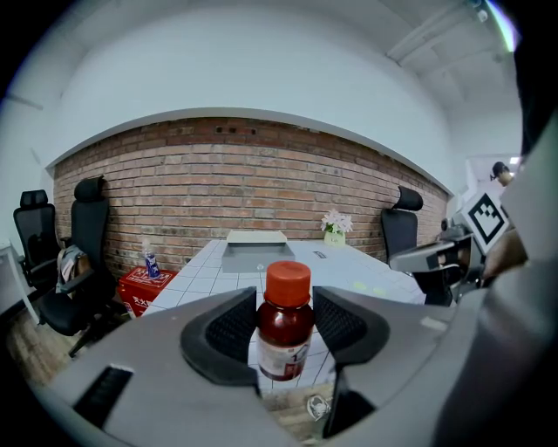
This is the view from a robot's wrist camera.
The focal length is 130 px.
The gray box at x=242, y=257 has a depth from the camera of 15.3 in.
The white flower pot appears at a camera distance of 28.1 in.
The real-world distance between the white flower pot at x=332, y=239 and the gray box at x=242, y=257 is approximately 20.7 in.
